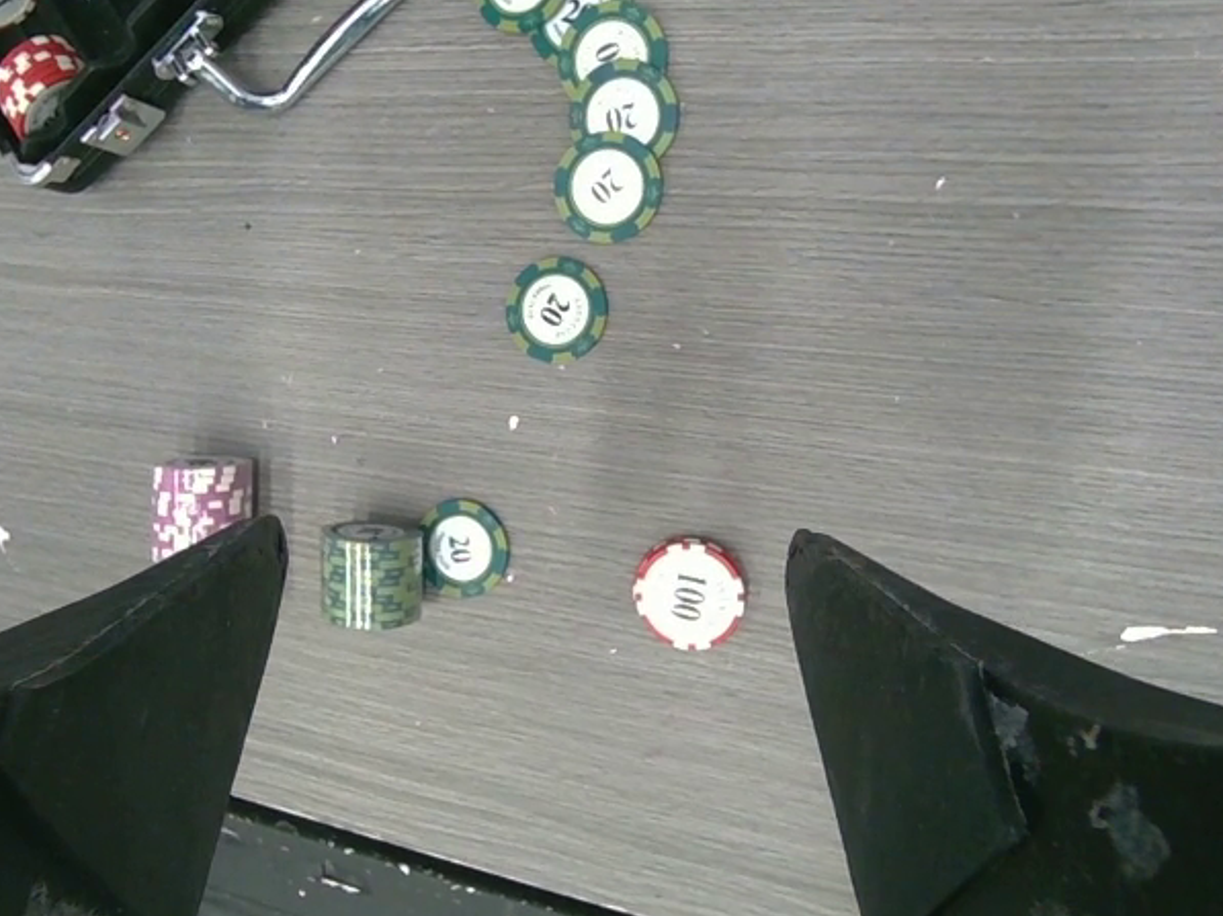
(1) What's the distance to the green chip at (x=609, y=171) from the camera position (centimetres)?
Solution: 32.4
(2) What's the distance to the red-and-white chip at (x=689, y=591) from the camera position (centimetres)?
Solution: 32.5
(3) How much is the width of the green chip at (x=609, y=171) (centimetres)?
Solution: 4.0
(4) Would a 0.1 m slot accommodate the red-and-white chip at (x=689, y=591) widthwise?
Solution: yes
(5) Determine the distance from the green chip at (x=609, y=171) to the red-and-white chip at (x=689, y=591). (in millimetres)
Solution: 157
